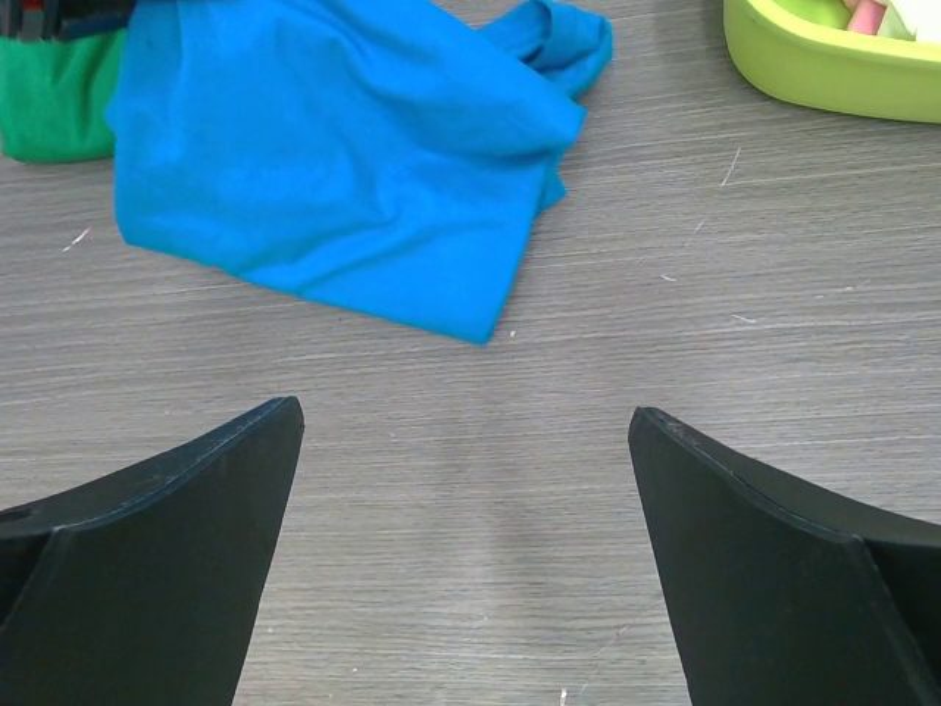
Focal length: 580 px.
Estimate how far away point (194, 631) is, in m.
0.096
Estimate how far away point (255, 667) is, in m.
0.313
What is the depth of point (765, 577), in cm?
8.2
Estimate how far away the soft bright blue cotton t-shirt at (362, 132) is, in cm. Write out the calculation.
Actual span ≈ 23.1 cm
Edges: (121, 71), (561, 183)
Apparent span = √((561 - 121)² + (183 - 71)²) = 454 px
Depth = focal length · actual span / apparent span = 580 · 23.1 / 454 = 29.5 cm
